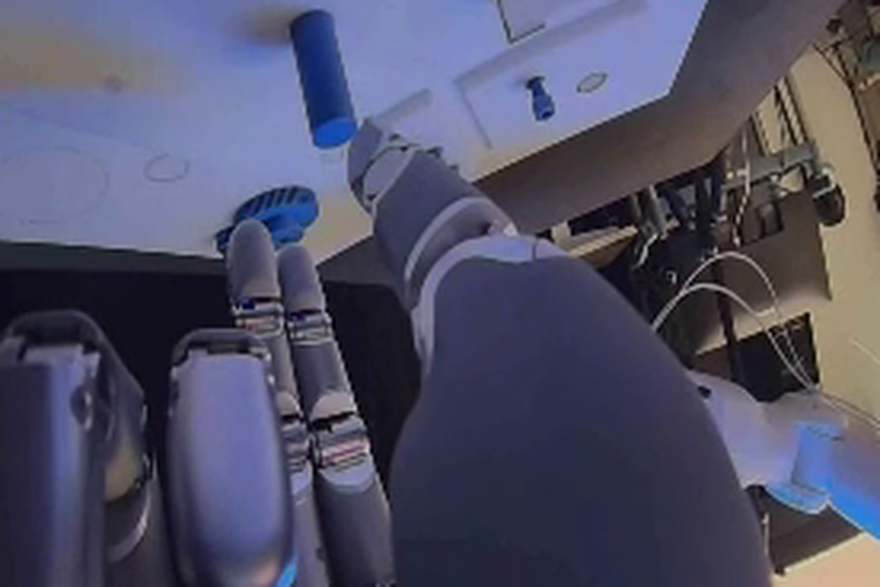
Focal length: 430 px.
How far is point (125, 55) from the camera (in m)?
0.122
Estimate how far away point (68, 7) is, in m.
0.092
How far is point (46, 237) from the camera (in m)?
0.196
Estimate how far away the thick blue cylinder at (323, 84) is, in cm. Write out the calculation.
True size ≈ 4.3 cm
Edges: (308, 15), (337, 146)
Apparent size = sqrt((337 - 308)^2 + (146 - 15)^2) = 134 px
Depth = focal length * true size / apparent size = 430 * 4.3 / 134 = 13.8 cm
